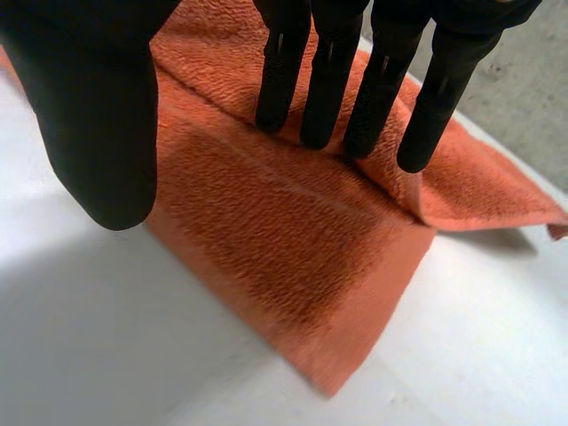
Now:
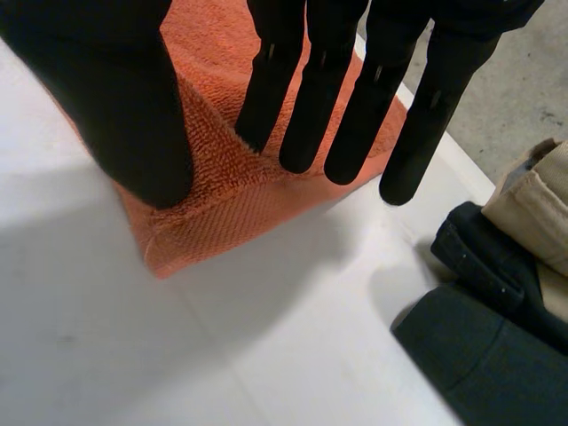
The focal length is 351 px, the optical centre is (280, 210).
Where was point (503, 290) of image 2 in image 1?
out of view
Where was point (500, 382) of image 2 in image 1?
out of view
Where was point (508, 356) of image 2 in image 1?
out of view
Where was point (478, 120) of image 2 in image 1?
[564, 146]
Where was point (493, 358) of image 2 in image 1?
out of view
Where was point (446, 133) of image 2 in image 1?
[528, 163]
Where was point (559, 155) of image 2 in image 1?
out of view
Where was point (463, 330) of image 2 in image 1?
out of view
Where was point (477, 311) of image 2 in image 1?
out of view
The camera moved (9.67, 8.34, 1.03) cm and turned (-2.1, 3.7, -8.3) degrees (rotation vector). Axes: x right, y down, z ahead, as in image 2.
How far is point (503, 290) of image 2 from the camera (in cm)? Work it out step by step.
Match in image 1: out of view, so can't triangulate
Depth ≈ 16.5 cm
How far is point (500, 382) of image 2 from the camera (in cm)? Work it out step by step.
Match in image 1: out of view, so can't triangulate
Depth ≈ 13.9 cm
